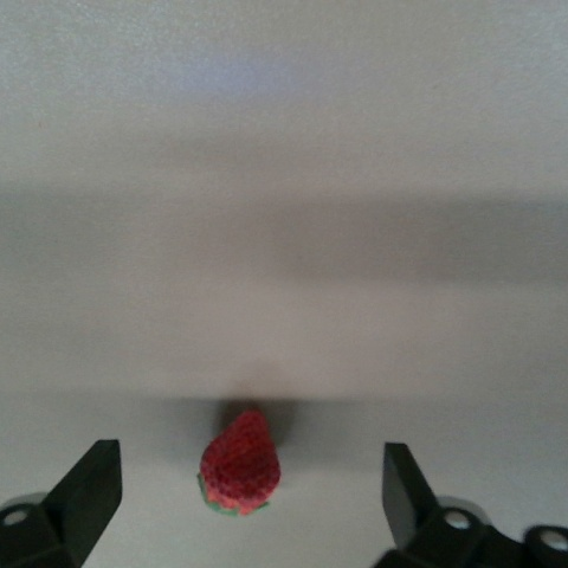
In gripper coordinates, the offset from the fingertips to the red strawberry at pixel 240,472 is 0.2 inches to the left, 0.4 inches down and 0.2 inches forward.
